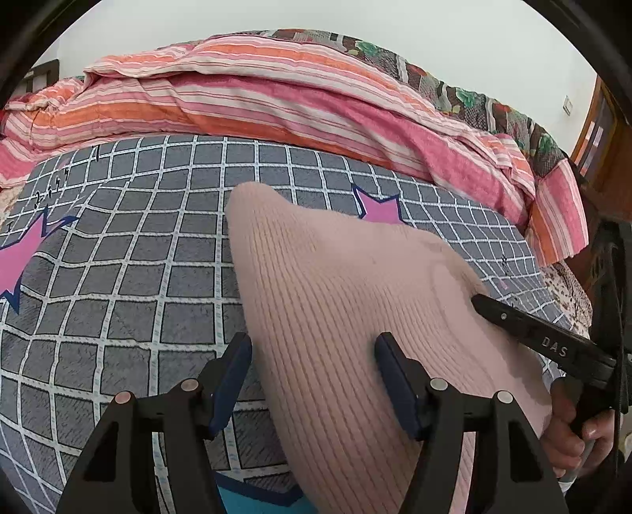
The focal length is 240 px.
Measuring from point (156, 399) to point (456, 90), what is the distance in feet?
2.459

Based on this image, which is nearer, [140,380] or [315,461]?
[315,461]

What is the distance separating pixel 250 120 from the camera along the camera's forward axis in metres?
0.318

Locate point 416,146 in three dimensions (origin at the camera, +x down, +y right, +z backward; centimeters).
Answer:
(-22.1, 18.0, -35.0)

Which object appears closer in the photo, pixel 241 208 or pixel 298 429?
pixel 298 429

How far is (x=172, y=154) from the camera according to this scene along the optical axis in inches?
9.80

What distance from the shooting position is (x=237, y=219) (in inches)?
7.10

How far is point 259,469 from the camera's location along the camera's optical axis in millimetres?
95

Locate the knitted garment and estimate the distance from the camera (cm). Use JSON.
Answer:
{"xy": [348, 308], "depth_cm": 12.9}

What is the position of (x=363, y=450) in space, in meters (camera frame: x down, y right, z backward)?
(0.072, 0.021, -0.080)

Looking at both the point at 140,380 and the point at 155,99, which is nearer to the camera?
the point at 140,380

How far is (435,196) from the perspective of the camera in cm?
36.4

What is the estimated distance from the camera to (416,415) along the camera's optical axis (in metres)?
0.065

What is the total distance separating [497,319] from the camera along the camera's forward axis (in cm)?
15.0

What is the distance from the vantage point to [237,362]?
0.092 m

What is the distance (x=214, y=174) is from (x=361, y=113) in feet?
0.825

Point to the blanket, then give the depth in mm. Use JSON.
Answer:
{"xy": [276, 99], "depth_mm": 301}

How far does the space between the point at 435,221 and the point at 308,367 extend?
327 millimetres

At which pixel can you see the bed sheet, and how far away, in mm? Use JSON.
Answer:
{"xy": [118, 285], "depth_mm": 144}

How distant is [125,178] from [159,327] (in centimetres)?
22.9
